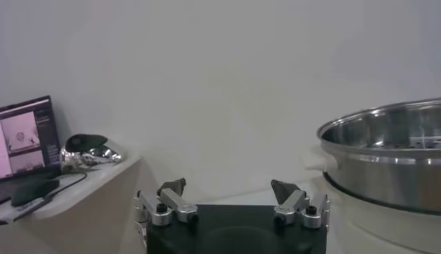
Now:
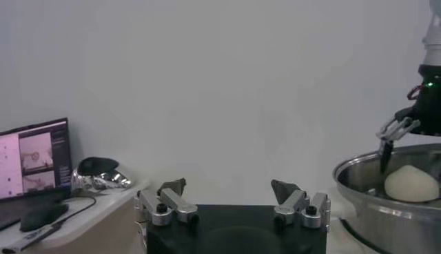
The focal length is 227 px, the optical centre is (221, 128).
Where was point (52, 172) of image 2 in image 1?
[39, 152]
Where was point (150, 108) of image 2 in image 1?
[135, 82]
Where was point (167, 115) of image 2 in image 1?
[153, 88]
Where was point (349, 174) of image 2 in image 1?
[334, 133]
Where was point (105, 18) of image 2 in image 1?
out of view
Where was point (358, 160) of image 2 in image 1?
[342, 121]
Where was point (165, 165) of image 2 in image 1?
[154, 139]
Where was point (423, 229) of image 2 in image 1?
[396, 171]
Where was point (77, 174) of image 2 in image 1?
[66, 152]
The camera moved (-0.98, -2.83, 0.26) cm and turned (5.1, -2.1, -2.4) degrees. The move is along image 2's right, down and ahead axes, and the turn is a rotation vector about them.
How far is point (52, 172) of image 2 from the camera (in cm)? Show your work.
In image 1: (39, 152)
Lens distortion: small
With the camera's turn undone = (39, 152) rotated by (-5.1, 2.1, 2.4) degrees = (49, 164)
Parallax in y = 164 - 172 = -8 px, too small to triangulate
Depth ≈ 75.2 cm
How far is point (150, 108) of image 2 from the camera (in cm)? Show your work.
In image 1: (135, 82)
Lens distortion: small
With the camera's turn undone = (135, 82) rotated by (-5.1, 2.1, 2.4) degrees = (147, 100)
Parallax in y = 100 - 108 = -8 px, too small to triangulate
Depth ≈ 73.5 cm
